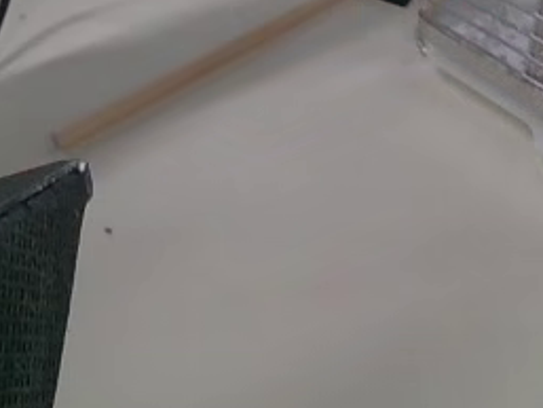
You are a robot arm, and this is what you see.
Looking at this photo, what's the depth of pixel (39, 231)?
0.086 meters.
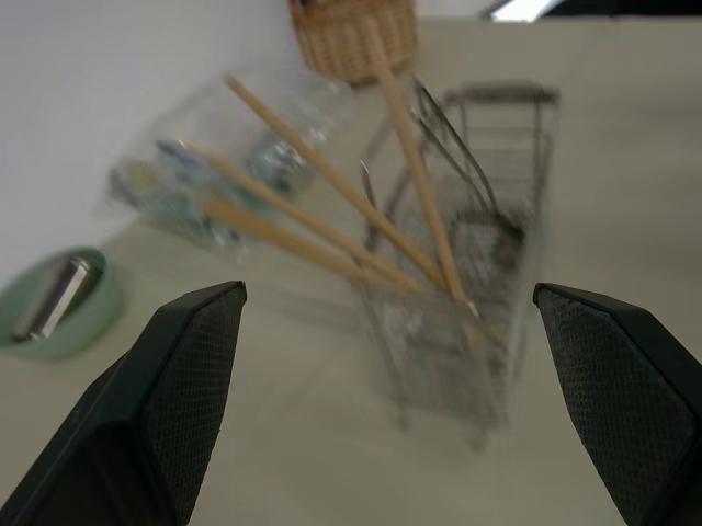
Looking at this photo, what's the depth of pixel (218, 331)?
0.085 meters.
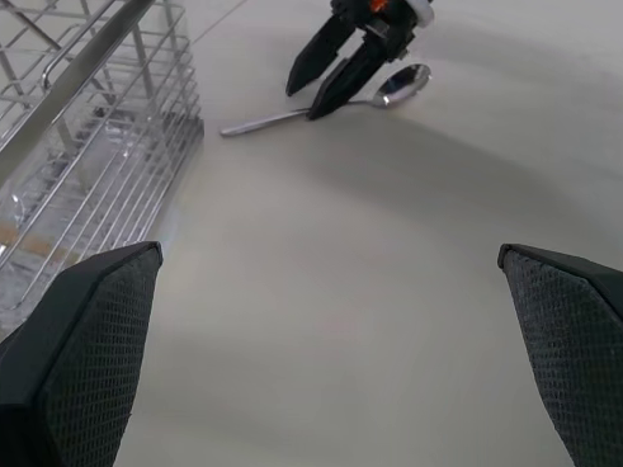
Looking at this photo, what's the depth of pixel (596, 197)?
0.337 meters.
